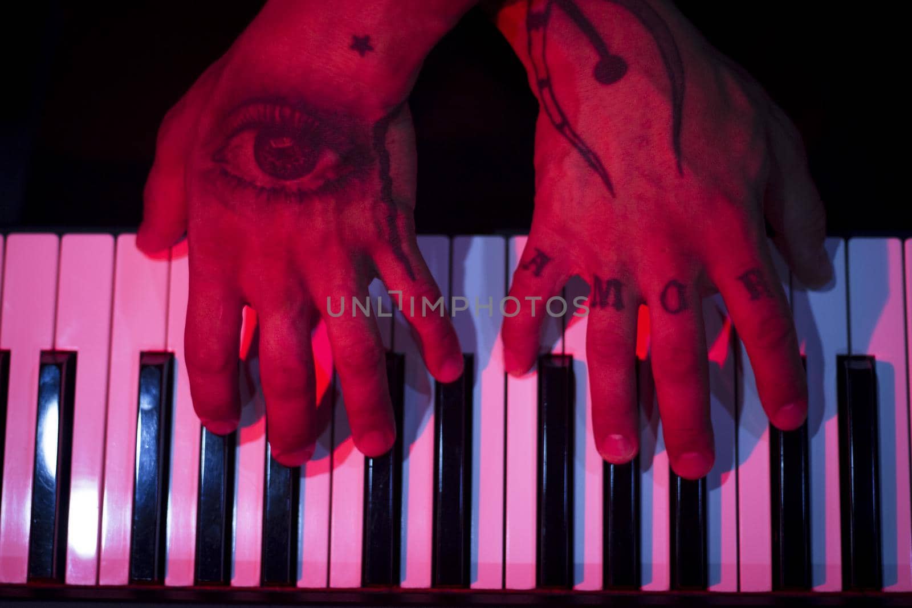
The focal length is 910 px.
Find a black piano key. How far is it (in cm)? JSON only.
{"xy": [858, 471], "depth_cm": 36.8}
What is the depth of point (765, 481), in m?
0.369
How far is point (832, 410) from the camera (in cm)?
37.3
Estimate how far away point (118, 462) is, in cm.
37.5
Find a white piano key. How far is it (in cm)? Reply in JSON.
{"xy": [822, 414], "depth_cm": 37.3}
